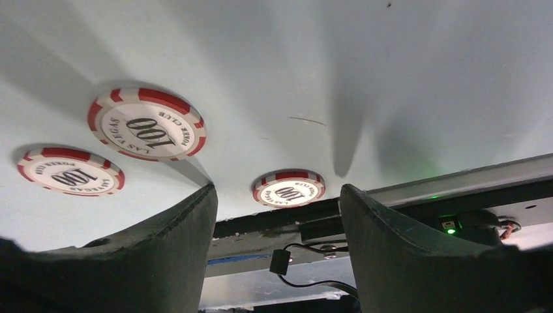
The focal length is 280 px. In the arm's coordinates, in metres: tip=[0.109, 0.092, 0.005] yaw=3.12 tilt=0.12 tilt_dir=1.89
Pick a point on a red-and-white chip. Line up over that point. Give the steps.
Red-and-white chip: at (70, 171)
Going straight down, the gripper lands at: (277, 188)
Gap right in the image: about -0.091 m
Gap up in the image: about 0.031 m
Image right, in the arm's axes = (cos(yaw), sin(yaw)) = (cos(3.12), sin(3.12)) = (-1.000, 0.022)
Image up, in the arm's axes = (-sin(yaw), cos(yaw)) = (-0.022, -1.000)
Move = gap right * image right + gap up * image up = -0.091 * (-1.000, 0.022) + 0.031 * (-0.022, -1.000) = (0.090, -0.033) m
New position = tip + move = (0.109, 0.092) + (0.090, -0.033) = (0.199, 0.059) m
Length of the move = sqrt(0.090^2 + (-0.033)^2) = 0.096 m
Lined up before the move (within 0.02 m)? 0.096 >= 0.02, so no
